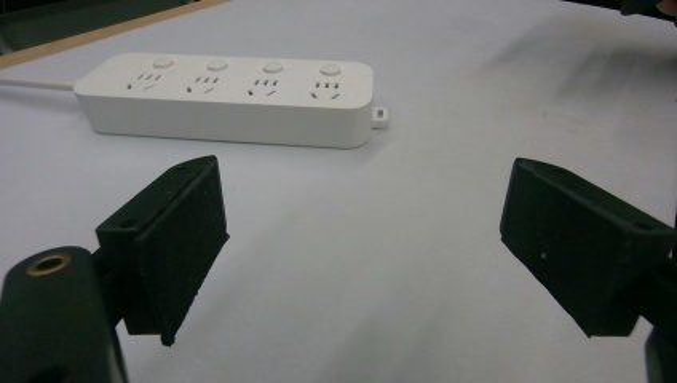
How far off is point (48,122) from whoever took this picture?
10.1 in

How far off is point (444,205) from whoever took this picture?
7.8 in

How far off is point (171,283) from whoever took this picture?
3.0 in

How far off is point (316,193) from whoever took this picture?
8.1 in

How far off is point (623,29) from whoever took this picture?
15.4 in

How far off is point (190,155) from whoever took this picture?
9.1 in

